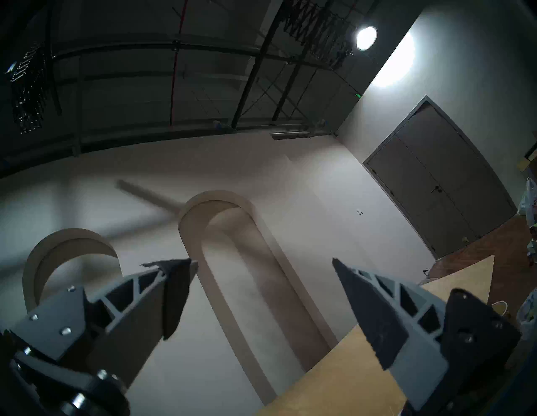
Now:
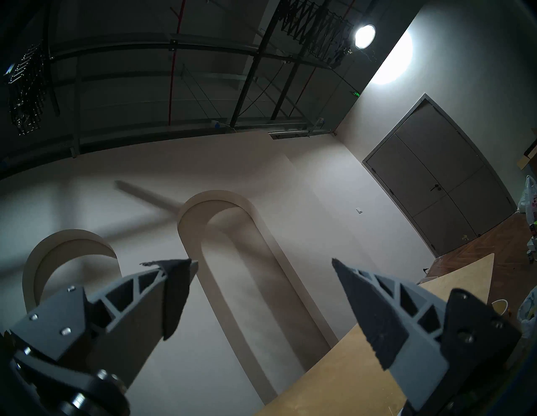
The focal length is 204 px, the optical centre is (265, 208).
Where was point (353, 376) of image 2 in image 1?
[354, 376]
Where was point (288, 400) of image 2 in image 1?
[289, 401]
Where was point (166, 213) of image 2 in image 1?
[167, 213]
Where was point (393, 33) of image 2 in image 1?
[395, 34]
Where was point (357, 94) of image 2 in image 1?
[359, 95]
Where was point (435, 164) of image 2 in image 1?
[436, 166]
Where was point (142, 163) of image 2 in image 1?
[144, 163]
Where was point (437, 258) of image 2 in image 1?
[438, 260]
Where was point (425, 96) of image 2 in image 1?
[427, 98]
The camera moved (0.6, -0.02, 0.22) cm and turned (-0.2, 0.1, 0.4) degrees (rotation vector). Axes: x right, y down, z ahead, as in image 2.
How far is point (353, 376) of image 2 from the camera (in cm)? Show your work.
In image 1: (354, 376)
Lens distortion: too large to triangulate
Estimated depth ~ 51.8 cm
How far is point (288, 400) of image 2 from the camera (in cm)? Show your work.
In image 1: (289, 401)
Lens distortion: too large to triangulate
Estimated depth ~ 56.8 cm
